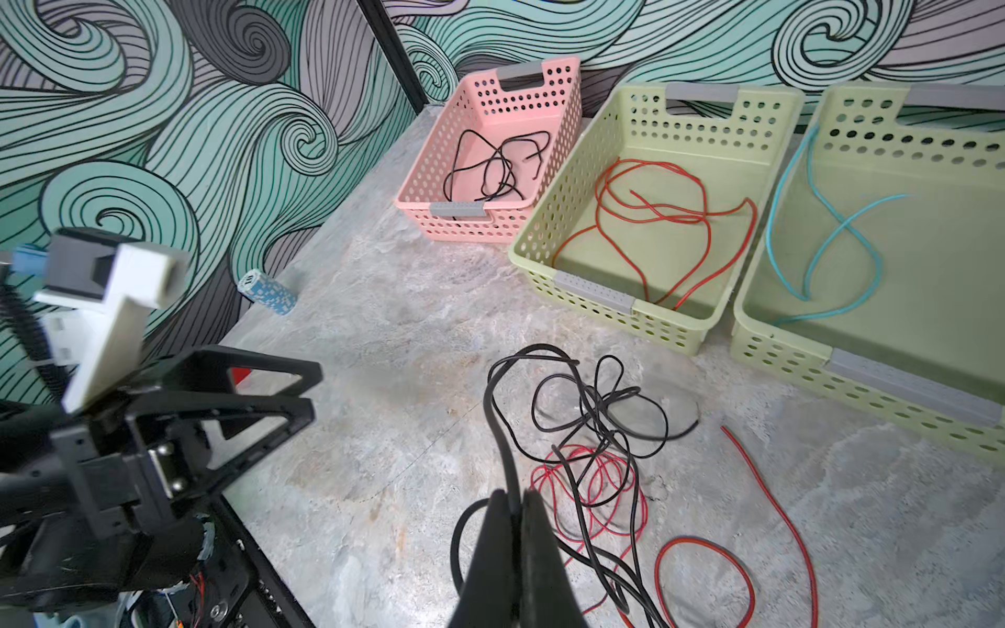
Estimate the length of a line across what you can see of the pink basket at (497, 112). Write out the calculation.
Real span ≈ 32.0 cm
Edge pixels: (437, 239), (550, 59)
Span in the image = √((550 - 437)² + (239 - 59)²) = 213 px
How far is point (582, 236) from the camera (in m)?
0.46
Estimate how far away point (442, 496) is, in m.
0.36
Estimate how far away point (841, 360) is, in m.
0.24
